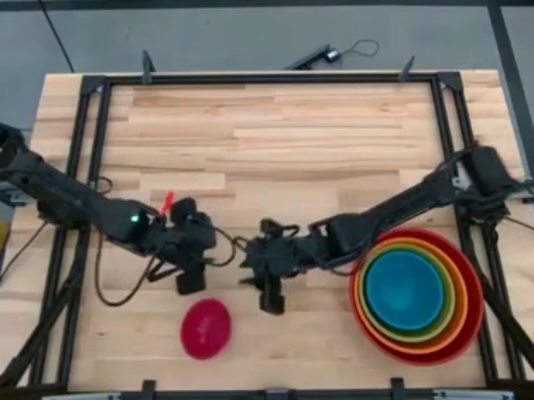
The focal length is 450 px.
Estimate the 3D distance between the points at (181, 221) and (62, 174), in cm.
28.0
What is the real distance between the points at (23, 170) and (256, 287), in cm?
44.1
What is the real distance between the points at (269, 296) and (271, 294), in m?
0.007
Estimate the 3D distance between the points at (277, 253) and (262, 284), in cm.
13.1
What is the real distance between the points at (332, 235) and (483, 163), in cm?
26.6
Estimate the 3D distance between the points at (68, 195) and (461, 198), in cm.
60.4
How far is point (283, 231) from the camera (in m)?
0.91
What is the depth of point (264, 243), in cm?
81.5
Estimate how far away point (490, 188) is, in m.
0.68
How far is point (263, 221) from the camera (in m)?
0.89
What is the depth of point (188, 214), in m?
0.91
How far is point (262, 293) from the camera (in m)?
0.81
